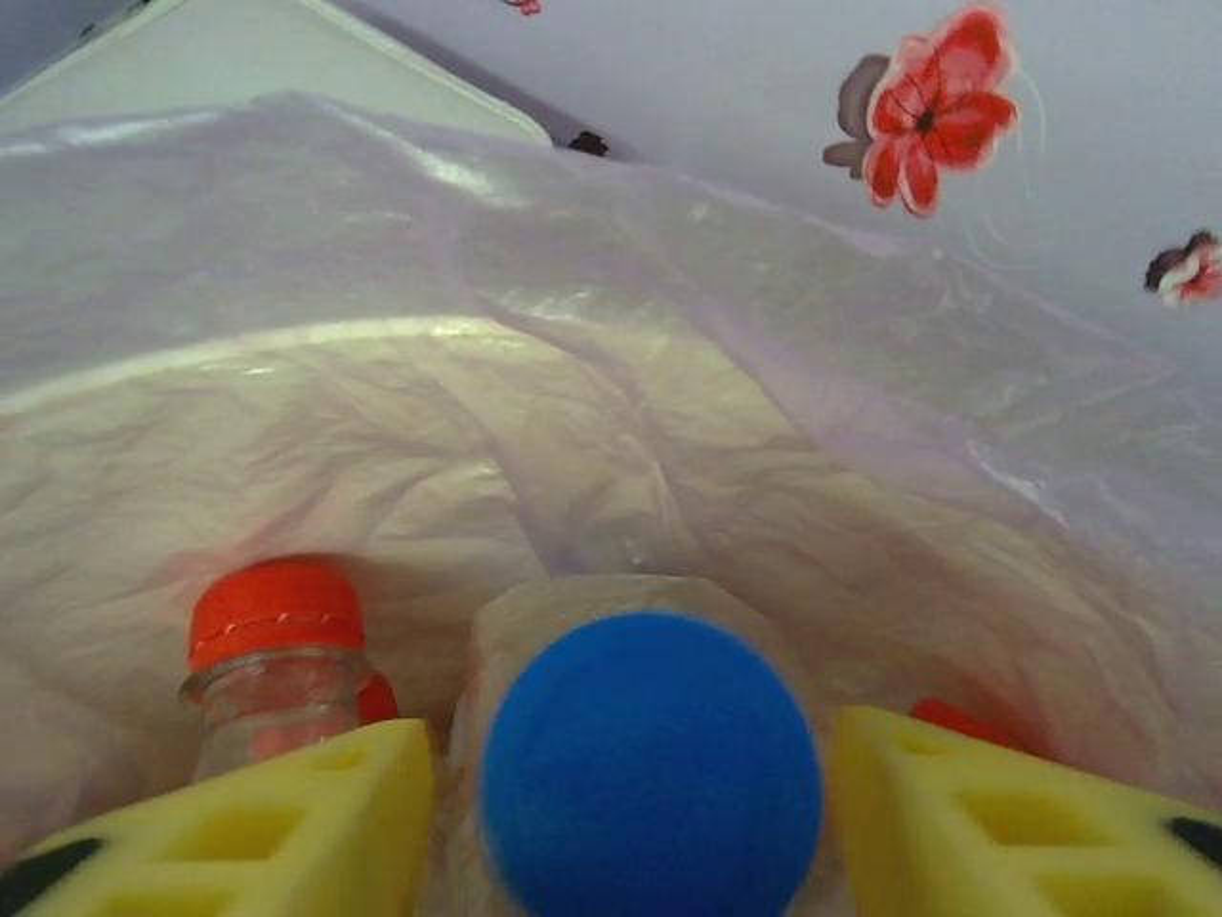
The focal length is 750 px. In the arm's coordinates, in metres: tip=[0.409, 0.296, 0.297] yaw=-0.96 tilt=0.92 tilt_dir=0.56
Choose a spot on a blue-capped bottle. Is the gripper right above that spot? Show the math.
Blue-capped bottle: at (650, 765)
Spot straight below the gripper: (630, 751)
Error right in the picture: about 0.001 m
Error up in the picture: about -0.003 m
Picture right, in the arm's axes = (cos(yaw), sin(yaw)) = (cos(-0.96), sin(-0.96)) = (0.574, -0.819)
Picture up, in the arm's axes = (-sin(yaw), cos(yaw)) = (0.819, 0.574)
Move = error right * picture right + error up * picture up = 0.001 * (0.574, -0.819) + (-0.003) * (0.819, 0.574) = (-0.002, -0.003) m
Goal = tip + move = (0.409, 0.296) + (-0.002, -0.003) = (0.407, 0.293) m
Distance to move = sqrt((-0.002)^2 + (-0.003)^2) = 0.004 m
Lined up (within 0.02 m)? 0.004 < 0.02, so yes
